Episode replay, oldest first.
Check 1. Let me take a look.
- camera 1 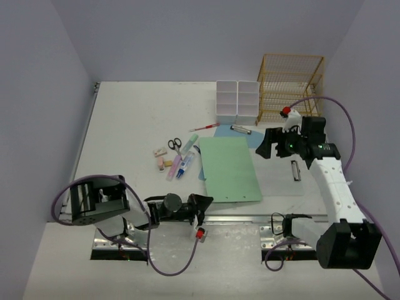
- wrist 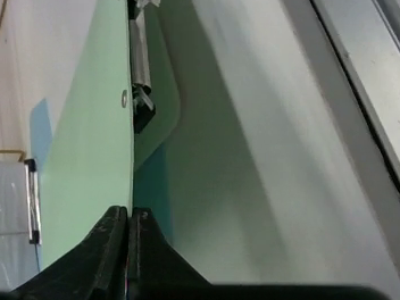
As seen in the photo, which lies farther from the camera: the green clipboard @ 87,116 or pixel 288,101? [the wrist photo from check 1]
The green clipboard @ 87,116
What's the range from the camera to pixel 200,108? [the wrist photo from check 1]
About 22cm
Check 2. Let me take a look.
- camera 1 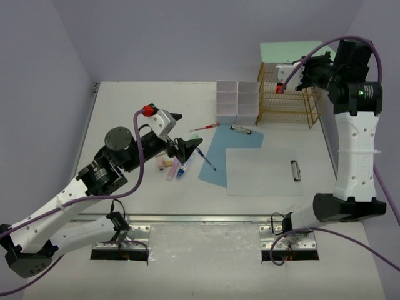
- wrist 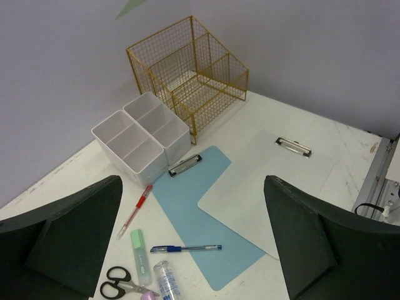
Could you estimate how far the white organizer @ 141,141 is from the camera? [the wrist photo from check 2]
About 64cm
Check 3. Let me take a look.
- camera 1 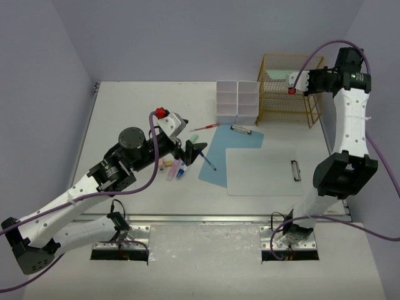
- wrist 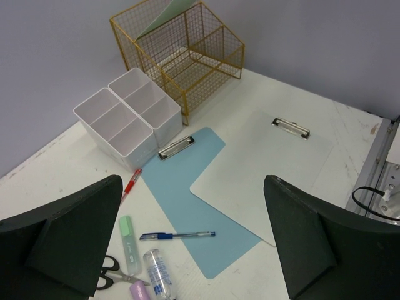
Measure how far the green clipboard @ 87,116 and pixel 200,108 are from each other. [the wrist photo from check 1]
About 15cm
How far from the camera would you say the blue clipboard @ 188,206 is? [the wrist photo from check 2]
About 57cm
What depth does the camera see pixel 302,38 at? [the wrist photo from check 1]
About 17cm
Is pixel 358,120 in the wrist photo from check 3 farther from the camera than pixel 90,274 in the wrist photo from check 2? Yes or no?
Yes
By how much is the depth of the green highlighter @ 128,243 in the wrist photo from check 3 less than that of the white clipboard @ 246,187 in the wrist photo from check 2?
13cm
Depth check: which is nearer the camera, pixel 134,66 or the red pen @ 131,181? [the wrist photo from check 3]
The red pen @ 131,181
